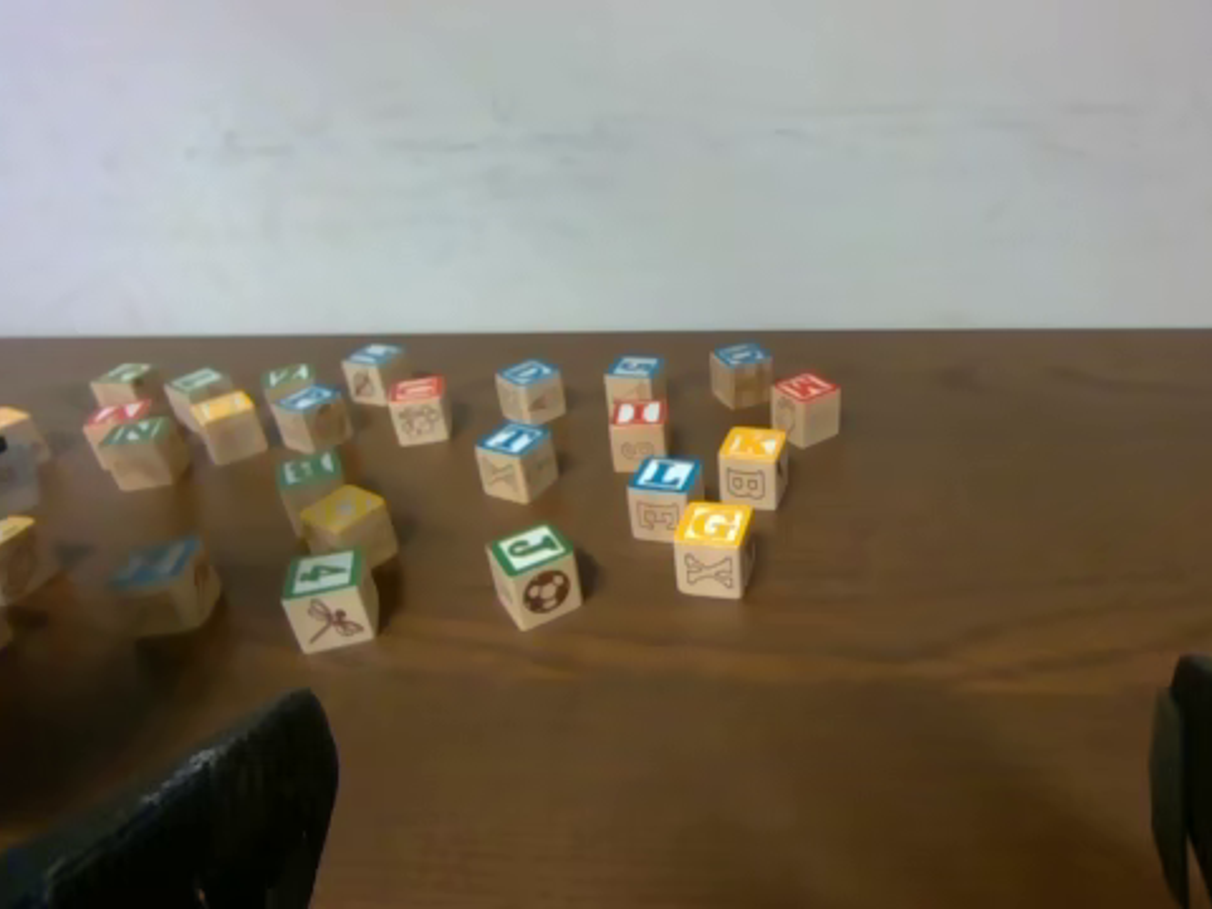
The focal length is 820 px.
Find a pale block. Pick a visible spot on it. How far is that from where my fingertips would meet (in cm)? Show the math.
Where the fingertips would meet: at (725, 751), depth ≈ 9.5 cm
Pale block: at (528, 556), depth ≈ 34.5 cm
Forward = object depth - fingertip depth = 34.5 - 9.5 = 25.0 cm
Right of the fingertips ≈ -8.3 cm
Down from the fingertips ≈ 1.0 cm
Distance = sqrt(forward^2 + right^2 + down^2) = sqrt(25.0^2 + (-8.3)^2 + 1.0^2) = 26.4 cm
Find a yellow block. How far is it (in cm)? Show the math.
Pixel: (715, 526)
Edges: (681, 522), (746, 528)
Apparent size = sqrt((746 - 681)^2 + (528 - 522)^2) = 65 px
Physical size ≈ 2.9 cm
Distance = focal length * physical size / apparent size = 820 * 2.9 / 65 = 36.6 cm
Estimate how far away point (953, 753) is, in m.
0.287
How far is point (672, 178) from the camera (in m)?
0.568
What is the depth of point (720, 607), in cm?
35.8
